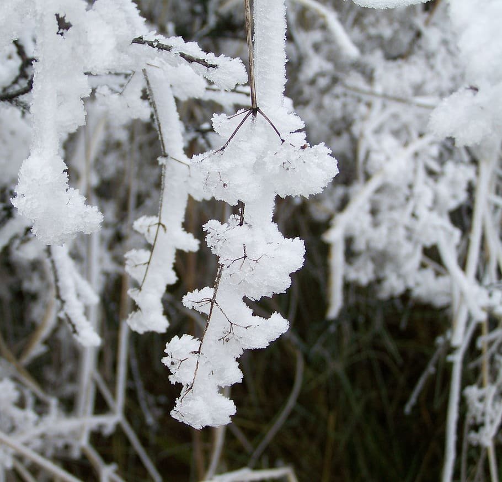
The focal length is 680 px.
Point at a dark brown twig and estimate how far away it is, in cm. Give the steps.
Position in the image: (170, 49)
Edges: (133, 38), (217, 67)
Apparent size = √((217 - 133)² + (67 - 38)²) = 89 px
True size ≈ 3.3 cm
Distance from the camera = focal length × true size / apparent size = 680 × 3.3 / 89 = 25.2 cm
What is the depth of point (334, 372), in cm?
55.3
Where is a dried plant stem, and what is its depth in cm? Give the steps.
Position in the image: (284, 410)
Edges: (252, 467), (303, 357)
Apparent size = √((303 - 252)² + (467 - 357)²) = 121 px
True size ≈ 9.4 cm
Distance from the camera = focal length × true size / apparent size = 680 × 9.4 / 121 = 52.8 cm
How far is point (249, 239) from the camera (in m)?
0.24
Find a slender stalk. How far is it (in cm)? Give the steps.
Position in the image: (454, 404)
Edges: (444, 481), (472, 321)
Apparent size = √((472 - 444)² + (481 - 321)²) = 162 px
True size ≈ 9.6 cm
Distance from the camera = focal length × true size / apparent size = 680 × 9.6 / 162 = 40.3 cm
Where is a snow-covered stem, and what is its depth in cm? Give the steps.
Position in the image: (474, 237)
Edges: (456, 345), (492, 153)
Apparent size = √((492 - 456)² + (345 - 153)²) = 195 px
True size ≈ 12.0 cm
Distance from the camera = focal length × true size / apparent size = 680 × 12.0 / 195 = 41.8 cm
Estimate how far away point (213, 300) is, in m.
0.25
